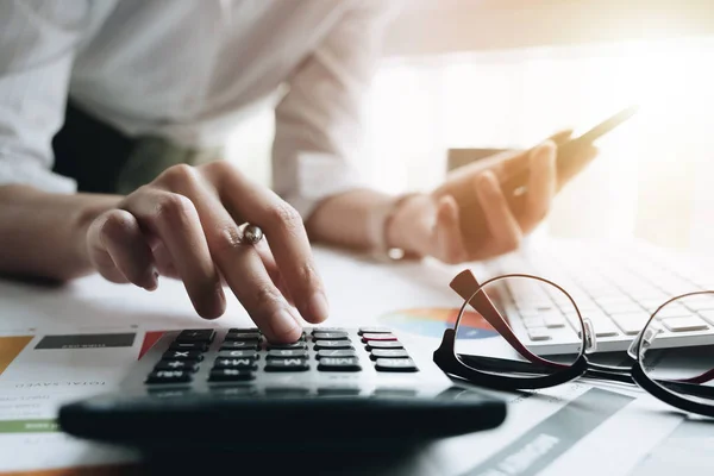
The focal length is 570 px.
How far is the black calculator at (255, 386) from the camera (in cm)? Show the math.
Opposite edges: (58, 409), (508, 409)
True span: about 12.8 cm
Span in pixels = 508 - 58 = 450 px
Distance = focal length * true span / span in pixels = 570 * 12.8 / 450 = 16.2 cm
